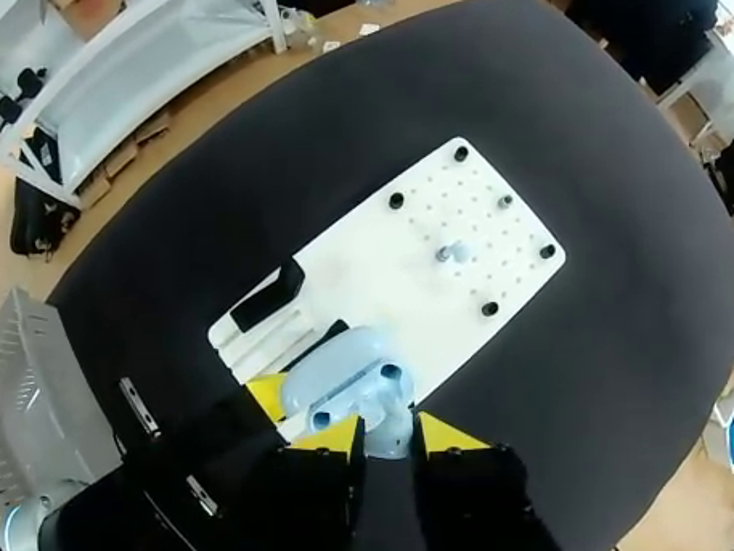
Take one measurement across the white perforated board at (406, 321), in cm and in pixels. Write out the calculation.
Physical span ~ 15.8 cm
Edges: (329, 229), (451, 374)
Span in the image = sqrt((451 - 329)**2 + (374 - 229)**2) = 189 px
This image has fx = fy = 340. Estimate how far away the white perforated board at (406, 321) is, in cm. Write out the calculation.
Depth = focal length * physical span / span in the image = 340 * 15.8 / 189 = 28.4 cm
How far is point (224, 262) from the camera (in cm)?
27.1
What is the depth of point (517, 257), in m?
0.29
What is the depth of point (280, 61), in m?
1.12
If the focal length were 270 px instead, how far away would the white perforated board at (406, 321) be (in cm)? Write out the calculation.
Depth = focal length * physical span / span in the image = 270 * 15.8 / 189 = 22.6 cm
